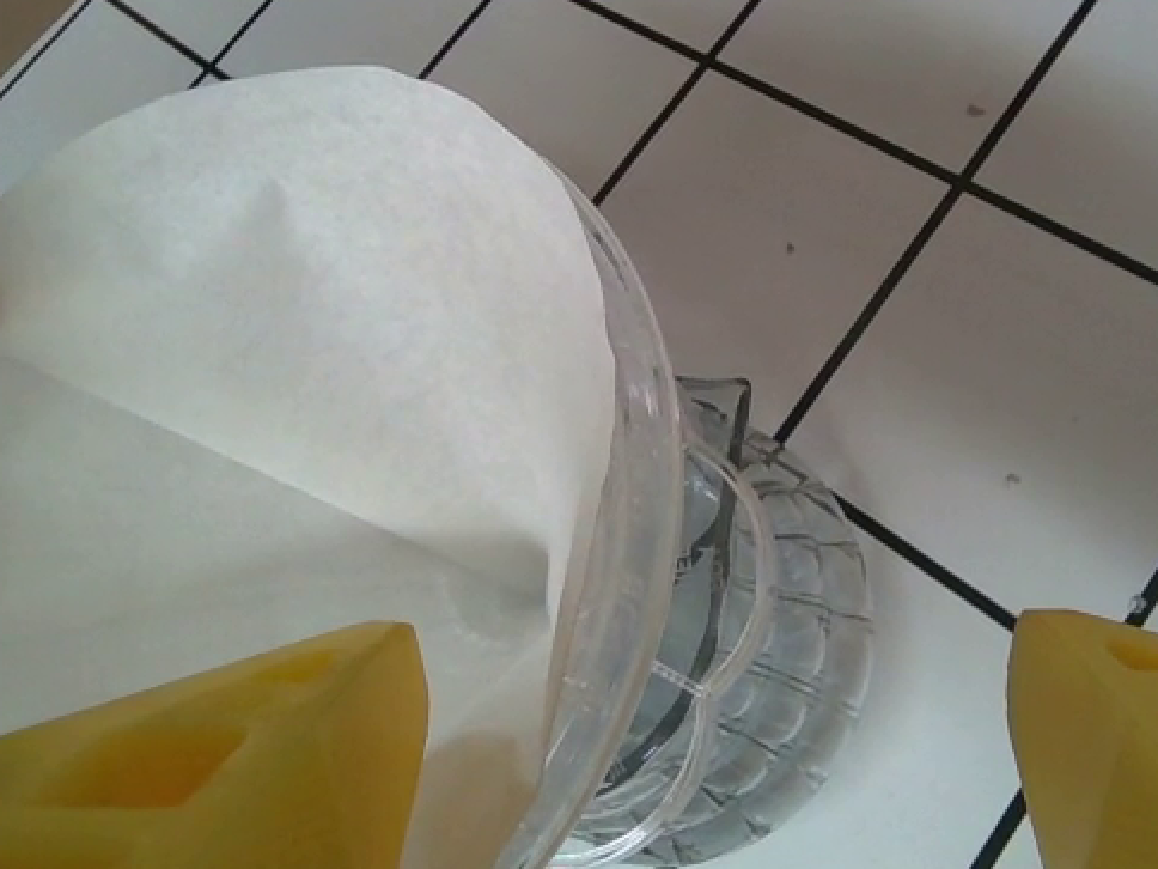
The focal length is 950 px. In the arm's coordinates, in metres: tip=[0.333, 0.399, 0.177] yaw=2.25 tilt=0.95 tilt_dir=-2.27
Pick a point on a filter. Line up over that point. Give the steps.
Filter: pixel (285, 357)
Going straight down, the gripper lands at: (881, 734)
Error right in the picture ≈ -0.057 m
Error up in the picture ≈ 0.041 m
Picture right, in the arm's axes = (cos(yaw), sin(yaw)) = (cos(2.25), sin(2.25)) = (-0.628, 0.778)
Picture up, in the arm's axes = (-sin(yaw), cos(yaw)) = (-0.778, -0.628)
Move = error right * picture right + error up * picture up = -0.057 * (-0.628, 0.778) + 0.041 * (-0.778, -0.628) = (0.004, -0.070) m
Goal = tip + move = (0.333, 0.399) + (0.004, -0.070) = (0.337, 0.329) m
Distance to move = sqrt(0.004^2 + (-0.070)^2) = 0.070 m
Already lined up (within 0.02 m)? 0.070 >= 0.02, so no
